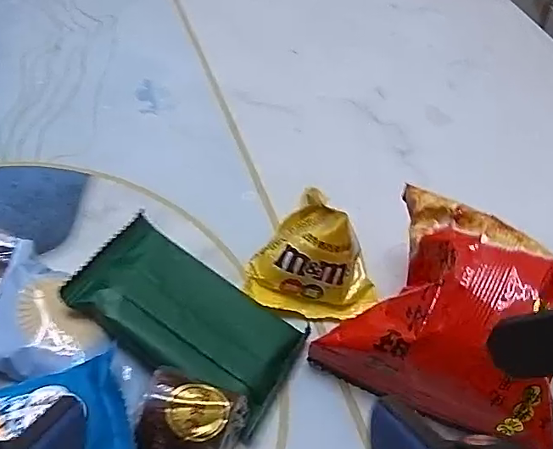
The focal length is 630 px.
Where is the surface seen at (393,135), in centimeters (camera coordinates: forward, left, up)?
(36.8, -6.9, 5.2)

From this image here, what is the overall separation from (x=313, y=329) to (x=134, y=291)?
0.252ft

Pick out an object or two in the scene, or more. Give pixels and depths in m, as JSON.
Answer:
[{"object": "gold sticker", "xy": [189, 425], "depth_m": 0.196}, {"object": "red chip bag", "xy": [448, 328], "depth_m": 0.212}, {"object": "blue packet", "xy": [108, 438], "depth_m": 0.185}, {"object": "green packet", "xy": [185, 324], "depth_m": 0.233}, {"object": "marble table", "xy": [405, 31], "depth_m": 0.467}]

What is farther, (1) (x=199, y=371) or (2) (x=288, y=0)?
(2) (x=288, y=0)

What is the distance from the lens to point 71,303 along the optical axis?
0.743ft

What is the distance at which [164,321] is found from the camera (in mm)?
231

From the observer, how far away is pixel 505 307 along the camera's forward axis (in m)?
0.210

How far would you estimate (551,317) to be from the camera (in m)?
0.162

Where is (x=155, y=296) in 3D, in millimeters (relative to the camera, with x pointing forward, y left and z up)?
(237, 46, -27)

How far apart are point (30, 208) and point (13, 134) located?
6.2 cm

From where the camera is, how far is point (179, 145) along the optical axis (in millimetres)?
336

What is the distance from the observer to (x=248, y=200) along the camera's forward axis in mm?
313

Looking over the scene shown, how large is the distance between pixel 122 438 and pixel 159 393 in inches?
0.80

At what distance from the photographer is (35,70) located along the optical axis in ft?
1.225

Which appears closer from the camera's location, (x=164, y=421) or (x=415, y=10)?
(x=164, y=421)

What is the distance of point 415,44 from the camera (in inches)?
17.92

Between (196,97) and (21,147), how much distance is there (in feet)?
0.352

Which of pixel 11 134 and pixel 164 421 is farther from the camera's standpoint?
pixel 11 134
